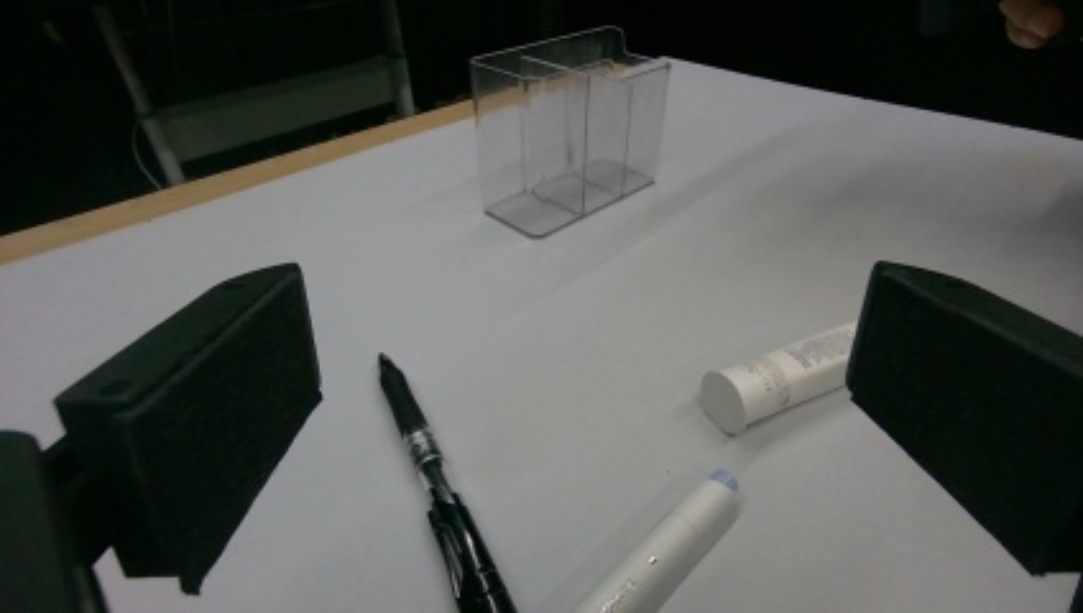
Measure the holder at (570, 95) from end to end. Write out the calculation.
Actual size ≈ 12.5 cm
Opposite edges: (567, 37), (581, 218)
Size in the image = √((581 − 567)² + (218 − 37)²) = 182 px
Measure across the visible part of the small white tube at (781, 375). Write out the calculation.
Actual size ≈ 2.3 cm
Opposite edges: (774, 352), (792, 405)
Size in the image = √((792 − 774)² + (405 − 352)²) = 56 px
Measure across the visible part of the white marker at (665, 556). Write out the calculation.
Actual size ≈ 1.8 cm
Opposite edges: (645, 536), (685, 575)
Size in the image = √((685 − 645)² + (575 − 536)²) = 56 px
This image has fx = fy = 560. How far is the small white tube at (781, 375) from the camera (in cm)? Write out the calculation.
Depth = focal length × actual size ÷ size in the image = 560 × 2.3 ÷ 56 = 23.0 cm
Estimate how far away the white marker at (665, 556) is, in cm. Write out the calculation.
Depth = focal length × actual size ÷ size in the image = 560 × 1.8 ÷ 56 = 18.0 cm
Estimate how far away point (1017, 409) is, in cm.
6.3
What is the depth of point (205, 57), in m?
1.527
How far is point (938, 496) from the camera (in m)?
0.202
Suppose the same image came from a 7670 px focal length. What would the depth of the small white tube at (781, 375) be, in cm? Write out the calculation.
Depth = focal length × actual size ÷ size in the image = 7670 × 2.3 ÷ 56 = 315.0 cm
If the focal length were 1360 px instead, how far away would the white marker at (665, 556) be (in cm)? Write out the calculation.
Depth = focal length × actual size ÷ size in the image = 1360 × 1.8 ÷ 56 = 43.7 cm
